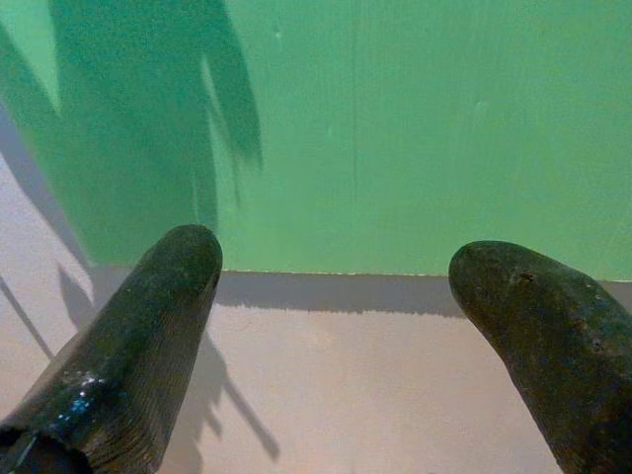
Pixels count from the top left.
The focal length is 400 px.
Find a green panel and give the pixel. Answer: [395, 118]
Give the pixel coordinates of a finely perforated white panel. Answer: Not in view
